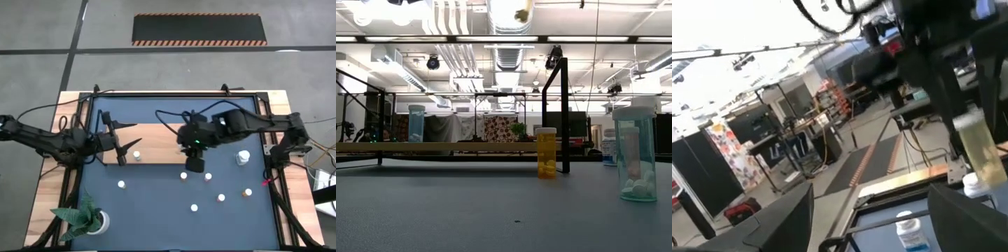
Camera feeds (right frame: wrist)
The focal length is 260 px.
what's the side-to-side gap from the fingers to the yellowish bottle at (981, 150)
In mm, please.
101mm right to line up with the yellowish bottle at (981, 150).

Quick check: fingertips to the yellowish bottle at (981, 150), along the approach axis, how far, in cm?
11.0cm from the fingertips.

